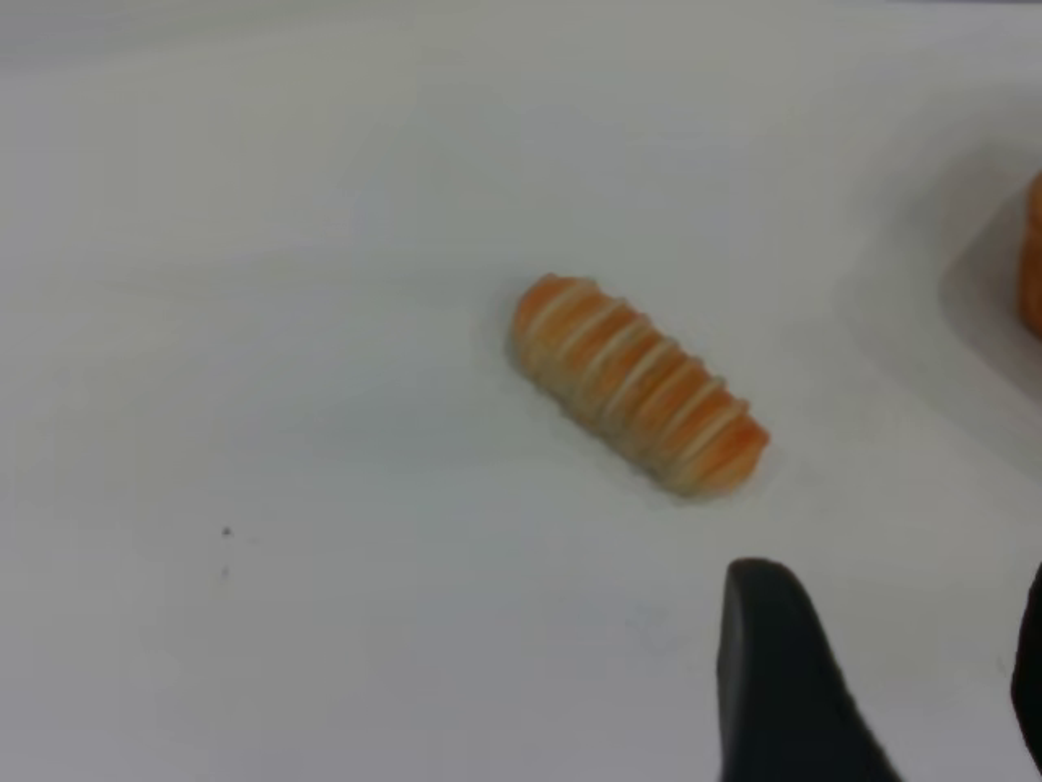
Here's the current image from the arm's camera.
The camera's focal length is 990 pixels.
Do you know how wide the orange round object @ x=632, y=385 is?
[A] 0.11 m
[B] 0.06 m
[B]
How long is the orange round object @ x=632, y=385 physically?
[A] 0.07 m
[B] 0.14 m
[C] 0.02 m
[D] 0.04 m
[B]
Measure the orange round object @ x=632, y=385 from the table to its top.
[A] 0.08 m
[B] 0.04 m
[B]
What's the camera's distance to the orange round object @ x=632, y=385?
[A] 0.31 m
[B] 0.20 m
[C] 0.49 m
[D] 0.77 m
[C]
